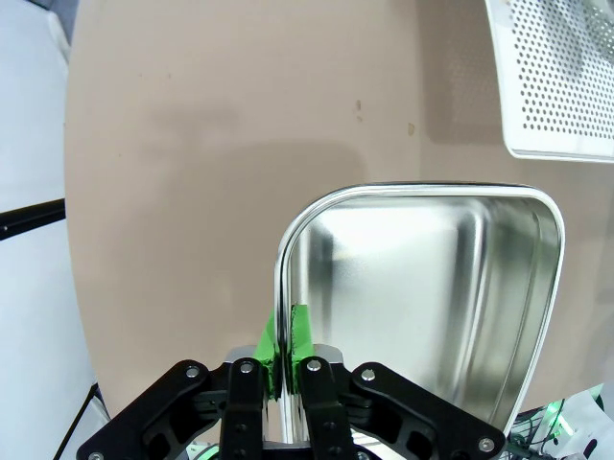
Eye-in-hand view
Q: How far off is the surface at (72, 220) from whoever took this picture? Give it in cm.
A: 33 cm.
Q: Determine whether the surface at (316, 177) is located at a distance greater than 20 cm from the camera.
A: Yep.
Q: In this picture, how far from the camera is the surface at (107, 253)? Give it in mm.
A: 344 mm.
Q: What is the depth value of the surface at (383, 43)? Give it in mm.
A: 307 mm.
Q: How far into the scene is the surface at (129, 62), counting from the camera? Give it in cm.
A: 30 cm.
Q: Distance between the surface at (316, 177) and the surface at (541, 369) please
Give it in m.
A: 0.44 m.
